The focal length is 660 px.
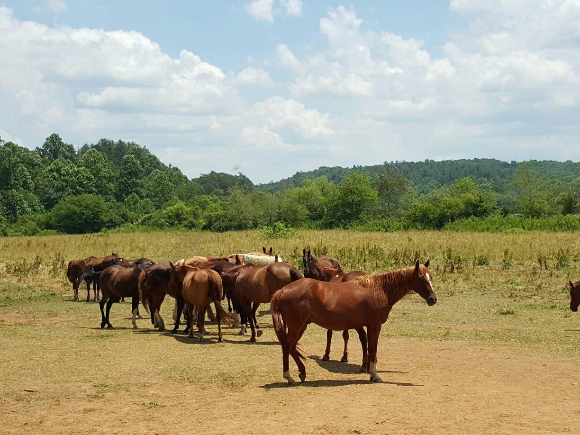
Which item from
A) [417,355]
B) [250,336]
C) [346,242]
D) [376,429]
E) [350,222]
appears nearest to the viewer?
[376,429]

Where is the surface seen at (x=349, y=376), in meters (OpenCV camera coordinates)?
(0.95, 2.52, 10.39)

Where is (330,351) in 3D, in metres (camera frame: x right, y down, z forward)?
(0.77, 2.55, 12.41)

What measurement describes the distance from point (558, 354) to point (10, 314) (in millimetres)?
14069

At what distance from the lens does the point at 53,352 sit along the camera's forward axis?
1239cm

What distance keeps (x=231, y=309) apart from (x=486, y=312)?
7055 mm

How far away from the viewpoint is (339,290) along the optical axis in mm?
10028

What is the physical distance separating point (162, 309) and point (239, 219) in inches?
2032

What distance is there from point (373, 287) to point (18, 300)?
1496 cm

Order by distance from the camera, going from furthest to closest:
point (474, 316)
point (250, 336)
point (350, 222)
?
point (350, 222), point (474, 316), point (250, 336)

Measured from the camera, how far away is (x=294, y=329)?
32.0 feet

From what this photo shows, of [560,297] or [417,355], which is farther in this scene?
[560,297]

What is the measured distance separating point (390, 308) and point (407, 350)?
2747 millimetres

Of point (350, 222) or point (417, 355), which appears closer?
point (417, 355)

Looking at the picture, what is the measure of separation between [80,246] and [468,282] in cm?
2541

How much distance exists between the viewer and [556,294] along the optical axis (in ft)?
67.4

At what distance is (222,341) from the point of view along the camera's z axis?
13.6 meters

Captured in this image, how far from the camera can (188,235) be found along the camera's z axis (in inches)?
2420

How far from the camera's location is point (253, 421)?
25.7 feet

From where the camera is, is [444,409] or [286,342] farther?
[286,342]

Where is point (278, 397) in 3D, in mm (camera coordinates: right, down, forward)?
(-156, 2454, 8959)

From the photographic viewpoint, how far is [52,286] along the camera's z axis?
2527cm

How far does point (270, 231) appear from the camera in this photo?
47864 mm
